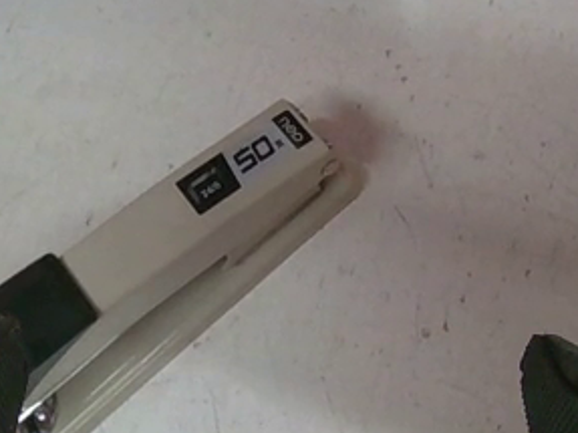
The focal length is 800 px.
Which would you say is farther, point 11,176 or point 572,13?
point 11,176

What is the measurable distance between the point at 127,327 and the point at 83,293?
0.78 inches

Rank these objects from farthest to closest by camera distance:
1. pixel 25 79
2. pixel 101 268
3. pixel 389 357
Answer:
pixel 25 79 → pixel 389 357 → pixel 101 268

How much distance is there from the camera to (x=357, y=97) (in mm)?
268

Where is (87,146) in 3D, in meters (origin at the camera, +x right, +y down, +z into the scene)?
(-0.073, -0.025, 0.290)

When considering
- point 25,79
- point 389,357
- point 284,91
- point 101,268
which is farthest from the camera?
point 25,79

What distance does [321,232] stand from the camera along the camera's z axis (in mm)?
257

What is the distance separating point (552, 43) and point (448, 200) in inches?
2.40

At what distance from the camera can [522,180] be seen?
9.66 inches

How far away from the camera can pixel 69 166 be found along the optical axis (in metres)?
0.29

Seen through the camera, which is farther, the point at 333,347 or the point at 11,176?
the point at 11,176

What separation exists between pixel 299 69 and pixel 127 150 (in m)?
0.07

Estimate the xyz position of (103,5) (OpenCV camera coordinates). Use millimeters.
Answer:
(-71, -80, 307)

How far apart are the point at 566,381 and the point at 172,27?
213 millimetres

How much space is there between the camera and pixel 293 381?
24.5 cm

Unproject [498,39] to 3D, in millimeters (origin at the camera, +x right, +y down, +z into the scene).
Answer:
(68, -57, 261)

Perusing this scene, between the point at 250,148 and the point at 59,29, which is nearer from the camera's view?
the point at 250,148

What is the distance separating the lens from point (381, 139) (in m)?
0.26

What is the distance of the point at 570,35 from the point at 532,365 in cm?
14.5

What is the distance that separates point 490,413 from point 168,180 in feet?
0.38

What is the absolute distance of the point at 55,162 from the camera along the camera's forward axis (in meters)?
0.29

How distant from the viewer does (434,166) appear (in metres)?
0.25

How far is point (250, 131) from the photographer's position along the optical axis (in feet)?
0.77
